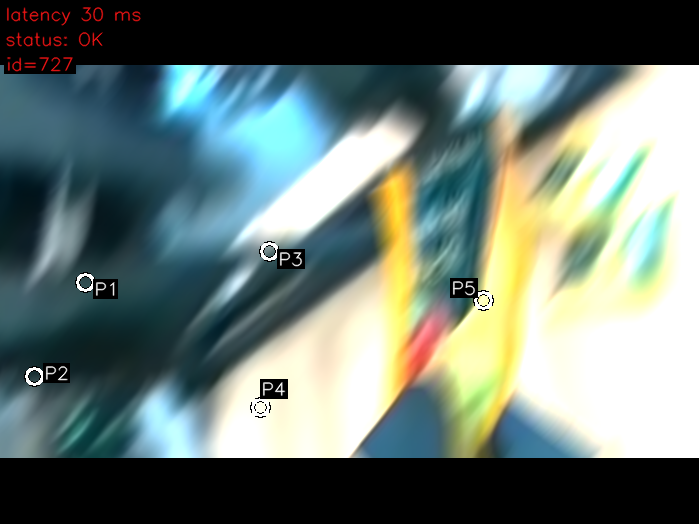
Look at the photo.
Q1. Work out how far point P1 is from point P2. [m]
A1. Approximately 0.036 m.

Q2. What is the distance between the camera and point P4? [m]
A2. Approximately 0.645 m.

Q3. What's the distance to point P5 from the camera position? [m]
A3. Approximately 0.095 m.

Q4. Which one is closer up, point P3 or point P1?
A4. Point P1.

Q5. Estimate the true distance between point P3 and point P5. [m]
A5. Approximately 0.513 m.

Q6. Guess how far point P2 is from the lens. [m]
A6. Approximately 0.190 m.

